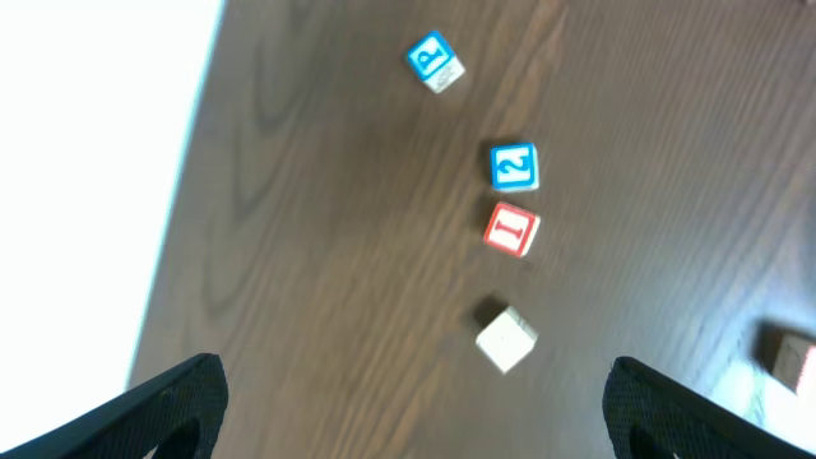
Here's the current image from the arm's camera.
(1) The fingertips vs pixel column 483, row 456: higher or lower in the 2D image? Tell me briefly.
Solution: In the 2D image, the fingertips appear higher than pixel column 483, row 456.
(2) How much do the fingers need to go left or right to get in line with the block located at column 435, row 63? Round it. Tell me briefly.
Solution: Maybe 2 cm right.
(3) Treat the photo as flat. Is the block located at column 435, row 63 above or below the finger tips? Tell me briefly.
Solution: The block located at column 435, row 63 appears above the finger tips in the photo.
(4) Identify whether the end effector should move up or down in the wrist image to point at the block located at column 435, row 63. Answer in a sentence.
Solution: That's a move up.
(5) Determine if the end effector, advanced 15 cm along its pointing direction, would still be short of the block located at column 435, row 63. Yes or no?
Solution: Yes
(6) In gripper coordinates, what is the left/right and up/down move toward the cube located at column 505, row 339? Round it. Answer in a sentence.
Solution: You'd move 7 cm right and 13 cm down.
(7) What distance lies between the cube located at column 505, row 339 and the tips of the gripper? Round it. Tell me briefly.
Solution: About 21 cm straight-line.
